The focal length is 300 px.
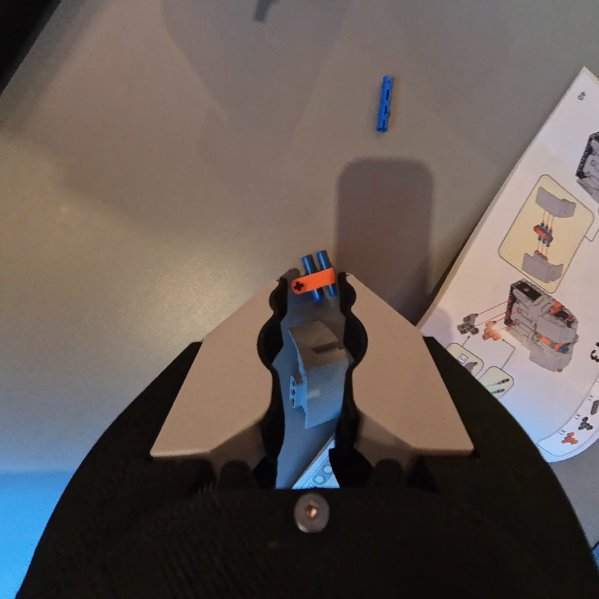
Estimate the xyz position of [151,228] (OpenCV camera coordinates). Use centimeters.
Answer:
(-7.2, -3.5, 15.2)

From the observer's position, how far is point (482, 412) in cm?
6.8

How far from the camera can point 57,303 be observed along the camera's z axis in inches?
6.11

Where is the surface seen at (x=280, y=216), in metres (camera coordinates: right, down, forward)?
(-0.009, -0.042, 0.154)

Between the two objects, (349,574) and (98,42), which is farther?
(98,42)

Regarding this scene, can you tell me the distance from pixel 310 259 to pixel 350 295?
40mm

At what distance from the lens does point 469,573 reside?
0.041 metres

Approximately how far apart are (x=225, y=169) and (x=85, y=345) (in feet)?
0.372

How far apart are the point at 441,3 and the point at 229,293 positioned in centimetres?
17.6

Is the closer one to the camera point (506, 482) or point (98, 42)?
point (506, 482)

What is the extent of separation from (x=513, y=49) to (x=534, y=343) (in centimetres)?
15.0

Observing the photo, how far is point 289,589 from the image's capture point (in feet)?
0.136

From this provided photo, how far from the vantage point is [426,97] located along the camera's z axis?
14.8 centimetres

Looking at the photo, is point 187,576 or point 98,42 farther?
point 98,42

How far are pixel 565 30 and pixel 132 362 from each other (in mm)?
279

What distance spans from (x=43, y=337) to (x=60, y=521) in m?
0.135

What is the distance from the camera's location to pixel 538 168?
0.497 feet

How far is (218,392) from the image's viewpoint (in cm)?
7.7

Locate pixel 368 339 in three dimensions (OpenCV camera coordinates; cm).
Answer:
(2.2, 1.3, 9.2)

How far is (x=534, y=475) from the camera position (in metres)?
0.056

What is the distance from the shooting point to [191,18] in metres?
0.141
